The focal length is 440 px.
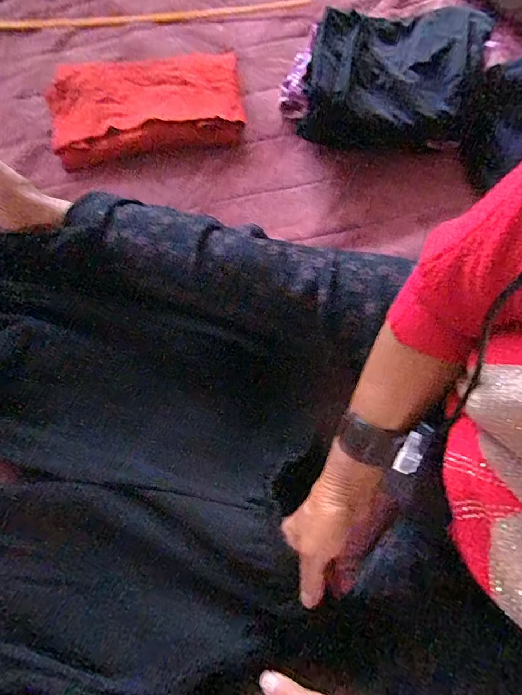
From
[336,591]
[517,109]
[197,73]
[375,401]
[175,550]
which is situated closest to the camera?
[375,401]

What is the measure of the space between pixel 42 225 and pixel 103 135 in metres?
0.199

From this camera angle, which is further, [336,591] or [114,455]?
[114,455]

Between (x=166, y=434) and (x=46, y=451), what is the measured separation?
0.529 feet

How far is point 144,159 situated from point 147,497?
0.518 meters

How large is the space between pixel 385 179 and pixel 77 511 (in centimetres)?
63.8

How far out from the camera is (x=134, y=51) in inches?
31.68

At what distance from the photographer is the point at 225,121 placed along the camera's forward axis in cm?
70.5

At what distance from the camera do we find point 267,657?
433 millimetres

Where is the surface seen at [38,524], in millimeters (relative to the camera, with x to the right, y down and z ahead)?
(-275, 220, 541)

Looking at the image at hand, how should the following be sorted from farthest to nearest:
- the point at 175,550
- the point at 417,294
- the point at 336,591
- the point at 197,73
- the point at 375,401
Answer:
the point at 197,73 > the point at 175,550 > the point at 336,591 > the point at 375,401 > the point at 417,294

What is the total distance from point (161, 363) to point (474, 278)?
15.65 inches

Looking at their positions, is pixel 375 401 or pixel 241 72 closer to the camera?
pixel 375 401

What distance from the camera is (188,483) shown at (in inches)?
20.13

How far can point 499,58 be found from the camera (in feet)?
2.369

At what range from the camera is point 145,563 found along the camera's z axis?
49.8cm

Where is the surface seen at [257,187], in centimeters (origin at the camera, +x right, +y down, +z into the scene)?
(-0.5, -25.9, 70.9)

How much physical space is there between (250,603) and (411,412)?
267 mm

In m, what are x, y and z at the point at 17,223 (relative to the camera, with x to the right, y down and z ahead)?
(-0.356, -0.182, 0.640)

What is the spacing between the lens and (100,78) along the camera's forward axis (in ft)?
2.469

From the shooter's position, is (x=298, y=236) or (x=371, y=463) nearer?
(x=371, y=463)

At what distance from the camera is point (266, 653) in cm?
43.4

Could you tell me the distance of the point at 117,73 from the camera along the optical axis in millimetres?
765
